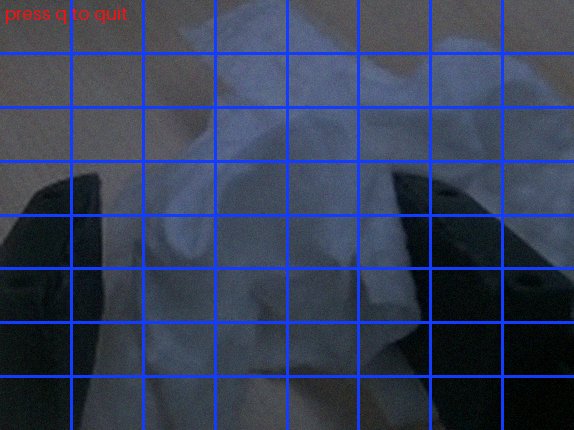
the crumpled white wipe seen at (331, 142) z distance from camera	9.2cm.
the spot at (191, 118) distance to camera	13.3cm.
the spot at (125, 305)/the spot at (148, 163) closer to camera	The spot at (125, 305).
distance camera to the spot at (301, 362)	9.2cm.
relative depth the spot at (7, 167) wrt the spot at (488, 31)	-2.6cm.
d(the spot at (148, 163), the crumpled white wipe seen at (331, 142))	4.8cm.
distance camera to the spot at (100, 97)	13.5cm.
